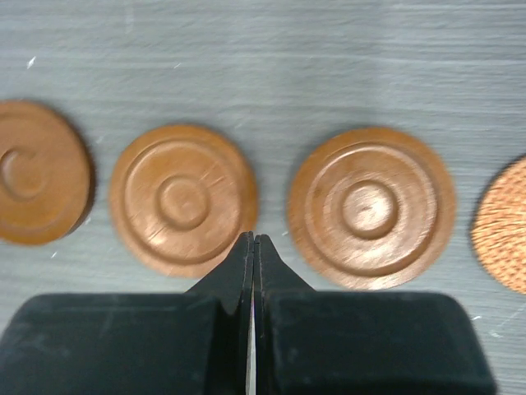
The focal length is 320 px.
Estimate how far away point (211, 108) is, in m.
0.225
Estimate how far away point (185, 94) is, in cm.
22.6
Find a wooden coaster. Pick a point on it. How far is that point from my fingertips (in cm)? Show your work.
Where the fingertips would meet: pixel (253, 240), depth ~ 14.9 cm
Wooden coaster: pixel (371, 199), depth ~ 21.5 cm
Forward = object depth - fingertip depth = 21.5 - 14.9 = 6.6 cm
Right of the fingertips ~ 7.8 cm
Down from the fingertips ~ -1.9 cm
Total distance = sqrt(forward**2 + right**2 + down**2) = sqrt(6.6**2 + 7.8**2 + (-1.9)**2) = 10.4 cm
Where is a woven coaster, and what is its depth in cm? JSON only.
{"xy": [499, 226], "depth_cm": 21.0}
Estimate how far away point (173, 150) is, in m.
0.223
